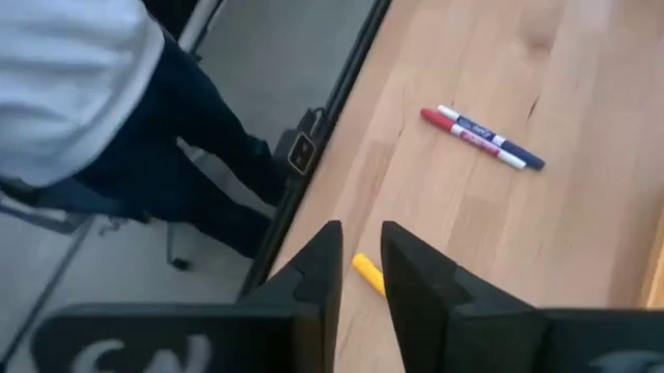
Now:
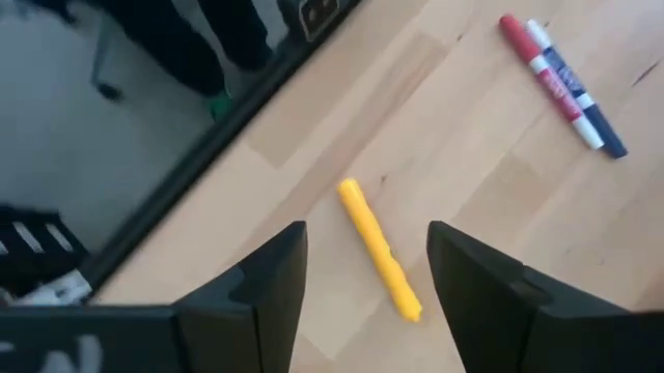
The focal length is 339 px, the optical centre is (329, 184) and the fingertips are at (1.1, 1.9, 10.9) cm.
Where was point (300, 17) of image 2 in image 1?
[291, 164]
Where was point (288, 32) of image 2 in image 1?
[290, 175]
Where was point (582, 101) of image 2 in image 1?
[496, 141]
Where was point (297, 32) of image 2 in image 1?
[294, 173]
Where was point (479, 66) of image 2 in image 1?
[419, 147]
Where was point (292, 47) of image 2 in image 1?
[294, 182]
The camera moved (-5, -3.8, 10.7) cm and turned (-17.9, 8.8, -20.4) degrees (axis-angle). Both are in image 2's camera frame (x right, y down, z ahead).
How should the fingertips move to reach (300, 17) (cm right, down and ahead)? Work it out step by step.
Same point in image 1: (291, 164)
Lens distortion: small
With the camera's turn undone = (291, 164) rotated by (17.9, -8.8, 20.4) degrees = (263, 28)
Disparity in x = 263 - 300 = -37 px
Pixels from centre = 263 - 329 = -66 px
Depth = (focal length · move right - pixels from centre · move ahead) / disparity = (339 · (-5) - (-66) · 10.7) / (-37) = (-1695 - (-706.2)) / (-37) = -988.8 / (-37) = 26.7 cm
Right of the camera ≈ -2.4 cm
Down from the camera ≈ -13.3 cm
Offset = (right, down, depth) - fingertips = (-2.4, -13.3, 26.7) - (1.1, 1.9, 10.9) = (-3.5, -15.2, 15.8) cm
Would the fingertips close on that exact spot? no
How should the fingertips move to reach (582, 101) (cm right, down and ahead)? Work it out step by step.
Same point in image 1: (496, 141)
Lens distortion: small
With the camera's turn undone = (496, 141) rotated by (17.9, -8.8, 20.4) degrees = (467, 89)
Disparity in x = 467 - 582 = -115 px
Pixels from centre = 467 - 329 = 138 px
Depth = (focal length · move right - pixels from centre · move ahead) / disparity = (339 · (-5) - 138 · 10.7) / (-115) = (-1695 - 1476.6) / (-115) = -3171.6 / (-115) = 27.6 cm
Right of the camera ≈ 20.8 cm
Down from the camera ≈ -6.9 cm
Offset = (right, down, depth) - fingertips = (20.8, -6.9, 27.6) - (1.1, 1.9, 10.9) = (19.7, -8.8, 16.7) cm
Would the fingertips close on that exact spot? no
